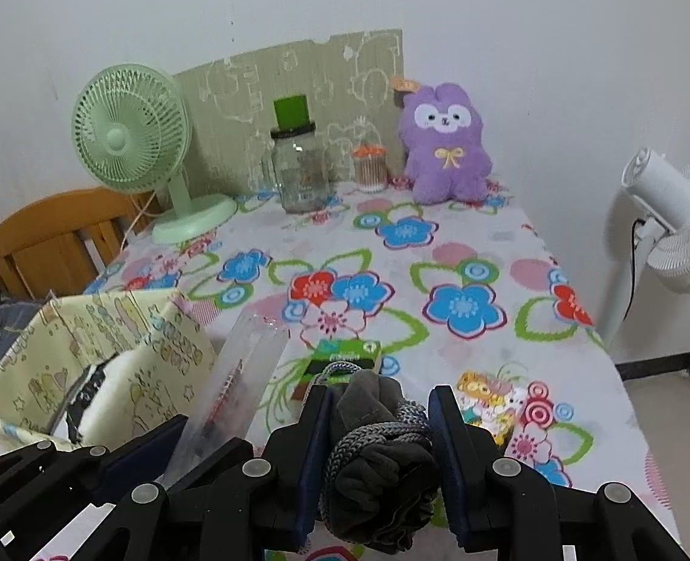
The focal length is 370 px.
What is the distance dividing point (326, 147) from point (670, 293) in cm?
99.3

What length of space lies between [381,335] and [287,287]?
0.455 feet

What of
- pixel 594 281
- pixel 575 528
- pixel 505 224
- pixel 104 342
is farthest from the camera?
pixel 594 281

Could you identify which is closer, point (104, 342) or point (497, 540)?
point (497, 540)

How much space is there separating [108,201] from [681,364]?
1.818 m

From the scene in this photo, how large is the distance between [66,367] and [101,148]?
335 millimetres

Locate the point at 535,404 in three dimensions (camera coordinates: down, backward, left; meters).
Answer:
(0.092, -0.241, -0.141)

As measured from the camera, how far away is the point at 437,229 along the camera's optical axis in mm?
486

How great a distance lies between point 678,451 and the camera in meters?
0.698

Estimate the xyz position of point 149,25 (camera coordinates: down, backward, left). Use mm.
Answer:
(-510, -538, 403)

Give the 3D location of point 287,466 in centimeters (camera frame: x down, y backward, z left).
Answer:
(4.3, -7.8, 1.4)

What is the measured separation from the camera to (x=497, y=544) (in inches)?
2.30

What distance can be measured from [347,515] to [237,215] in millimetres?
613

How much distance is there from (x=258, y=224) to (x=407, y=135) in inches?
10.99

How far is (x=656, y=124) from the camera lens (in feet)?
1.724

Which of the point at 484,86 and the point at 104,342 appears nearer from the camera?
the point at 104,342

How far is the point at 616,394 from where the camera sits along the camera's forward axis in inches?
8.95

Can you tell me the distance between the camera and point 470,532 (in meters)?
0.059

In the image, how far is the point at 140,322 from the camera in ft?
0.941

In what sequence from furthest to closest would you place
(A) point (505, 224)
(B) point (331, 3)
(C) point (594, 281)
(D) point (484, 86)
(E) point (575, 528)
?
(C) point (594, 281)
(D) point (484, 86)
(B) point (331, 3)
(A) point (505, 224)
(E) point (575, 528)

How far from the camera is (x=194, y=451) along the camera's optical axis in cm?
13.2

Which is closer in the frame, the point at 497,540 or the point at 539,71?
the point at 497,540

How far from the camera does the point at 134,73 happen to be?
0.411 metres
